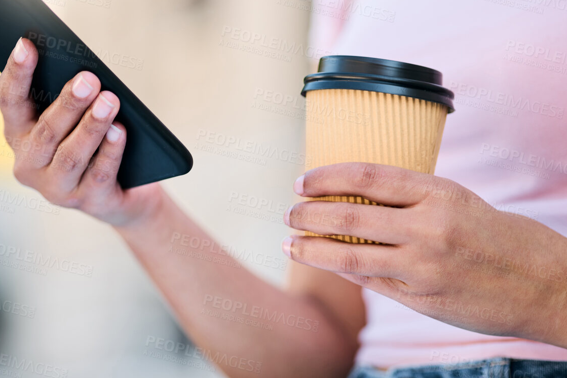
the ribbed cardboard cup at pixel column 374, row 116 / the black plastic cup lid at pixel column 378, row 78 distance ... 2.3 cm
the ribbed cardboard cup at pixel column 374, row 116 width across ... 8.9 cm
the black plastic cup lid max extent ... 8.6 cm
